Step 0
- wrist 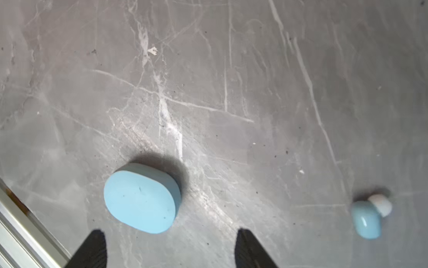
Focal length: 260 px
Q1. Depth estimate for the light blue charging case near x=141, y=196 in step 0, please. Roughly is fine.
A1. 194 millimetres, roughly.

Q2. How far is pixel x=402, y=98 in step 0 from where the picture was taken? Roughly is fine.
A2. Roughly 183 millimetres.

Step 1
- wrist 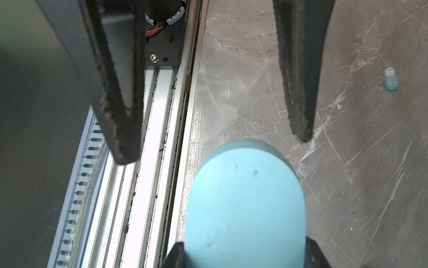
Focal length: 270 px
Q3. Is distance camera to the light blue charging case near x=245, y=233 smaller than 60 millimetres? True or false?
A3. False

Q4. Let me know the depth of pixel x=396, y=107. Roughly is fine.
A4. Roughly 313 millimetres.

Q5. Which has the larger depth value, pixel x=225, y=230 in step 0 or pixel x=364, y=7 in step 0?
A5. It's pixel x=225, y=230 in step 0.

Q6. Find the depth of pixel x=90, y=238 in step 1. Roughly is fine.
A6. That's 361 millimetres.

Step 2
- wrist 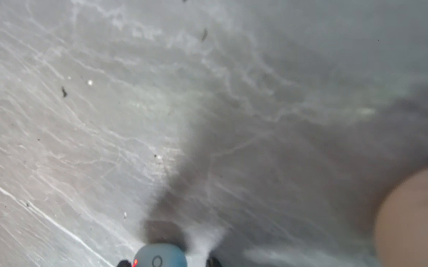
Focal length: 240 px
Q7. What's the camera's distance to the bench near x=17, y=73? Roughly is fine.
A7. 78 millimetres from the camera.

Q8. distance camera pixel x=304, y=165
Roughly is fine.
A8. Maybe 71 millimetres.

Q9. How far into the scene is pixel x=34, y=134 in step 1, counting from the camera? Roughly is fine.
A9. I'd say 421 millimetres.

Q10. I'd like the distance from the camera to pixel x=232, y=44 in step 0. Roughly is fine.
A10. About 186 millimetres.

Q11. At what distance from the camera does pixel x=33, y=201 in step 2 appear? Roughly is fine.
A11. 109 millimetres.

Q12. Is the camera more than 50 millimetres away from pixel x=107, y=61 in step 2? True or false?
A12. True

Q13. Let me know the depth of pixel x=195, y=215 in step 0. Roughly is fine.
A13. 220 millimetres from the camera.

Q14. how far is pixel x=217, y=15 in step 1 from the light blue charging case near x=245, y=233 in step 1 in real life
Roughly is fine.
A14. Looks like 383 millimetres.

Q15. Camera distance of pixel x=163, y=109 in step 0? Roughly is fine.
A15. 203 millimetres or so.

